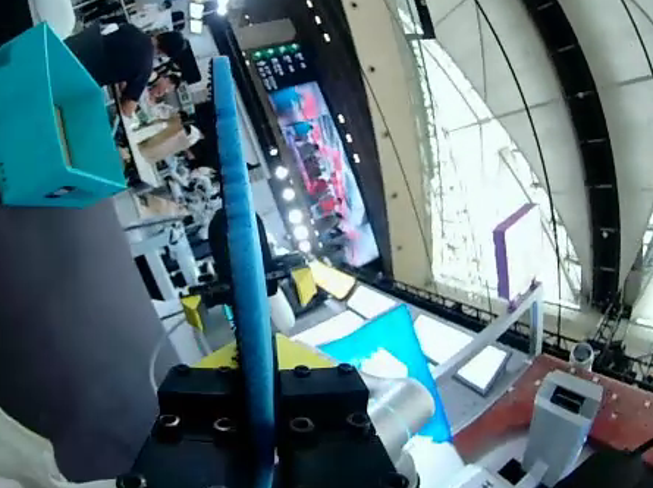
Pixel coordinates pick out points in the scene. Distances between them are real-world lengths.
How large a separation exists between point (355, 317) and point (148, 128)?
4516 mm

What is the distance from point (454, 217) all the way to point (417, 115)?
209.6cm

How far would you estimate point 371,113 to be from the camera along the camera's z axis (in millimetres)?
5614

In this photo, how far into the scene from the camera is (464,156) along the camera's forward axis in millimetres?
5034

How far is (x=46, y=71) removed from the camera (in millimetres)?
269

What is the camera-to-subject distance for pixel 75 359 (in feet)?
1.22

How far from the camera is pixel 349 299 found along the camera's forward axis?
5.78m

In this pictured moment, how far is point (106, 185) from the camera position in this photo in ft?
1.71

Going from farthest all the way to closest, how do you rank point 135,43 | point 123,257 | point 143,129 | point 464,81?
1. point 464,81
2. point 143,129
3. point 135,43
4. point 123,257

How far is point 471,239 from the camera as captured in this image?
207.24 inches

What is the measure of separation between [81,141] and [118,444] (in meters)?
0.73

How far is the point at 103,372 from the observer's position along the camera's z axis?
447mm

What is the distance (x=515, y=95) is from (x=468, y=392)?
4128mm

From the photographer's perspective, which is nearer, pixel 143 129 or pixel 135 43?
pixel 135 43

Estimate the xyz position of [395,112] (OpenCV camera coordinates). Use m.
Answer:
(1.411, -2.482, 5.516)

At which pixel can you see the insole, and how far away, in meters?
[239,224], 0.075 meters

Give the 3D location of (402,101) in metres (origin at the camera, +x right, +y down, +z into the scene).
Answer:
(1.594, -2.715, 5.522)

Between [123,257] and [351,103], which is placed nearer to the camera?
[123,257]
